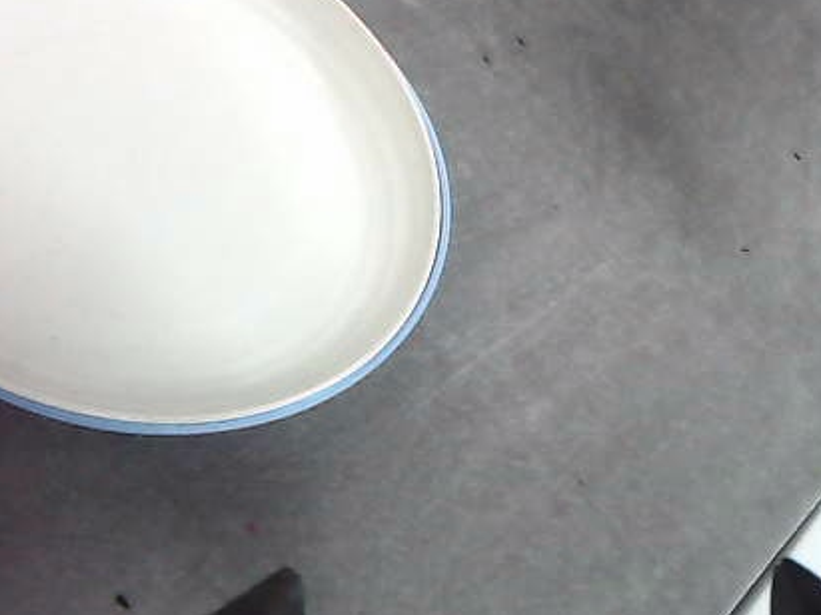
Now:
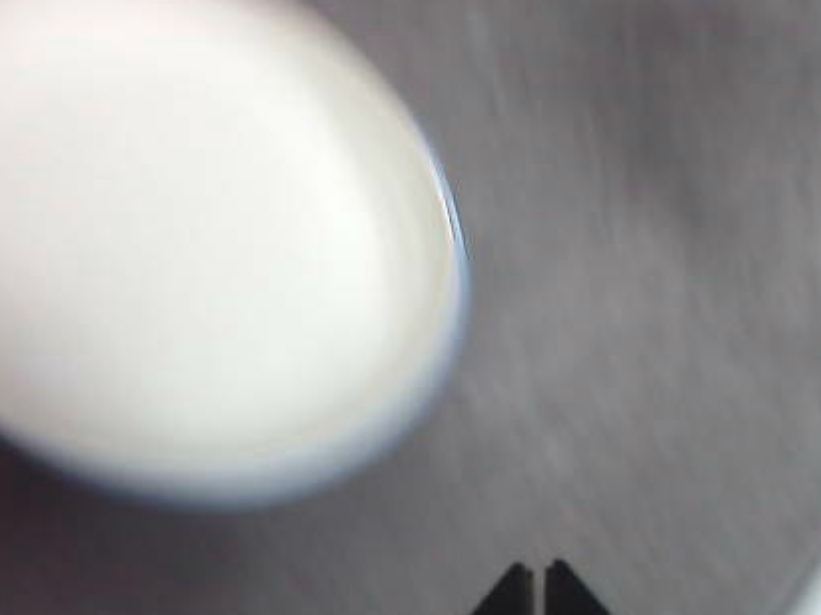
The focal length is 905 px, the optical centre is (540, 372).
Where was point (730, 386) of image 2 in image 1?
[714, 356]
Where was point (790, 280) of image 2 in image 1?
[780, 253]
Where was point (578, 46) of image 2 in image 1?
[578, 3]
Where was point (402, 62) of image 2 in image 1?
[397, 9]
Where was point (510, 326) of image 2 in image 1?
[496, 285]
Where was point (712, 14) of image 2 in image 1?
out of view
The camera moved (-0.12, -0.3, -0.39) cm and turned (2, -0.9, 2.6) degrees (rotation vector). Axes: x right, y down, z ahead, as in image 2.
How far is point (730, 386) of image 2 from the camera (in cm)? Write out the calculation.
Match in image 1: (714, 356)
Lens distortion: small
With the camera's turn undone = (714, 356) rotated by (-2, 0.9, -2.6) degrees = (729, 379)
Parallax in y = 379 - 386 = -7 px, too small to triangulate
Estimated depth ≈ 43.0 cm
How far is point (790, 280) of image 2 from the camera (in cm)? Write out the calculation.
Match in image 1: (780, 253)
Lens distortion: small
With the camera's turn undone = (780, 253) rotated by (-2, 0.9, -2.6) degrees = (789, 273)
Parallax in y = 273 - 280 = -7 px, too small to triangulate
Estimated depth ≈ 47.5 cm
